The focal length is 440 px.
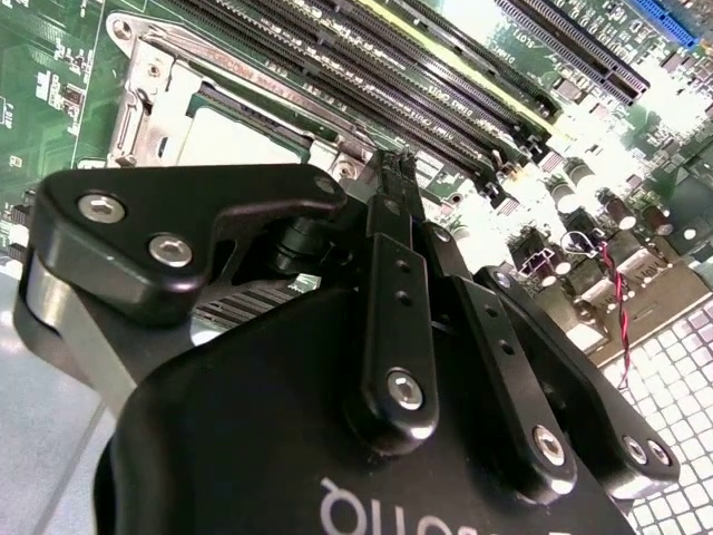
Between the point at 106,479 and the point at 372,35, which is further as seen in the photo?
the point at 372,35

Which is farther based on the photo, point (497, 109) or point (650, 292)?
point (650, 292)

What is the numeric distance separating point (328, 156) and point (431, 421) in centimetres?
10.9

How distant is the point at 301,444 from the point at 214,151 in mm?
118

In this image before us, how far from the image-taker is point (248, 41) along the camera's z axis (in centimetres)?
13.4

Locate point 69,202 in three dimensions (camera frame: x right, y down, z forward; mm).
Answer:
(-46, -10, 71)

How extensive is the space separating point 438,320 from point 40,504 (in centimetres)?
14.5

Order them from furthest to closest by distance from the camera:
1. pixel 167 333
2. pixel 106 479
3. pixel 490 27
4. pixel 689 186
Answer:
1. pixel 689 186
2. pixel 490 27
3. pixel 167 333
4. pixel 106 479

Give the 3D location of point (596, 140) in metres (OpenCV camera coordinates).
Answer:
(0.086, -0.045, 0.156)

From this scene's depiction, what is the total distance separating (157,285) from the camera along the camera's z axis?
69 millimetres

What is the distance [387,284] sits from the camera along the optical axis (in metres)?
0.09

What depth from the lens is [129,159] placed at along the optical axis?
0.16 m

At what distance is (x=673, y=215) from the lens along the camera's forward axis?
172mm

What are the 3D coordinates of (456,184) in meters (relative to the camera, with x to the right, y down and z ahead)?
(0.039, -0.031, 0.168)

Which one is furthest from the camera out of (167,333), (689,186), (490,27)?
(689,186)

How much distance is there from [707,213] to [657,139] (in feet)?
0.11

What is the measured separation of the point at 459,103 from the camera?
14.6cm

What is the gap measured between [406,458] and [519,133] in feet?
0.39

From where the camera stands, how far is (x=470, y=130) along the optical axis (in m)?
0.15

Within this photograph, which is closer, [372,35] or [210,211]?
[210,211]

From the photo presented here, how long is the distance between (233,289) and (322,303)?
0.03 m

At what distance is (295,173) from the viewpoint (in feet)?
0.38

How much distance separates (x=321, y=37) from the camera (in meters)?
0.13
